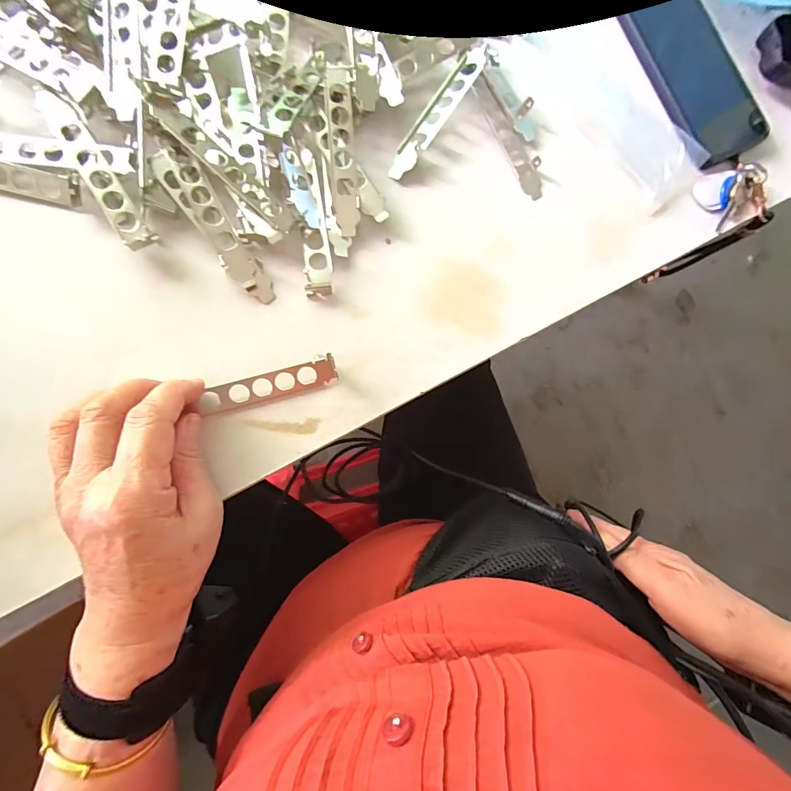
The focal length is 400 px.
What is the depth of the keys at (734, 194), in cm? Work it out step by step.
Endpoints: (693, 200), (767, 173)
Physical span ≈ 6.8 cm
Span in the image = √((767 - 693)² + (200 - 173)²) = 79 px
Distance = focal length · physical span / span in the image = 400 · 6.8 / 79 = 34.4 cm
